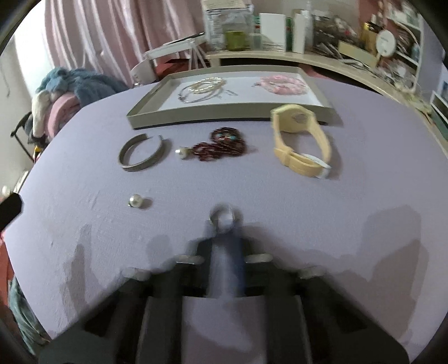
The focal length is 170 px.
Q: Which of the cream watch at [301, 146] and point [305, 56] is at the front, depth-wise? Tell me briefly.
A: The cream watch at [301, 146], by the look of it.
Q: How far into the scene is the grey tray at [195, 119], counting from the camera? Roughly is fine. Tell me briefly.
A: I'd say 9 inches.
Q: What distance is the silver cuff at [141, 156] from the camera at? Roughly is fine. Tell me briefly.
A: The camera is 8 inches from the silver cuff at [141, 156].
